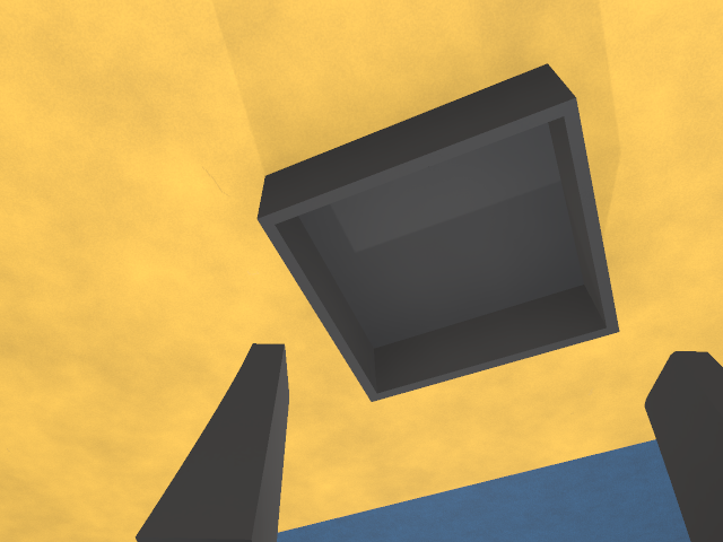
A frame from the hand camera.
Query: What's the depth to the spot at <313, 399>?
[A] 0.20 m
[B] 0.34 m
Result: B
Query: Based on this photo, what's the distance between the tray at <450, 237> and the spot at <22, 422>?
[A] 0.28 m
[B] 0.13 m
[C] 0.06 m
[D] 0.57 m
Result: A
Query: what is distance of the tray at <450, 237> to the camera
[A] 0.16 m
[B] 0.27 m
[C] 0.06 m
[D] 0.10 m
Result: B
